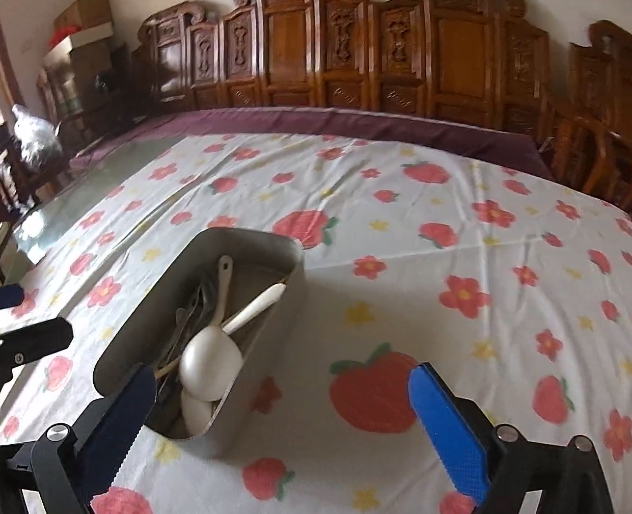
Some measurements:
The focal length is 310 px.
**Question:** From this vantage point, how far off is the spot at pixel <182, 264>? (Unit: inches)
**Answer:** 11.6 in

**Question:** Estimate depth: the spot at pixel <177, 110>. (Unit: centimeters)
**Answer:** 146.4 cm

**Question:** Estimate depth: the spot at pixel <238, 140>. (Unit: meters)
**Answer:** 0.659 m

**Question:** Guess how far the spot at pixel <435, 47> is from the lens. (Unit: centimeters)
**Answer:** 91.2 cm

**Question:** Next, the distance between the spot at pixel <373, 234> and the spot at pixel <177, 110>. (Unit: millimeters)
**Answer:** 1560 mm

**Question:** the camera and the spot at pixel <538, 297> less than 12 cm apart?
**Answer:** No

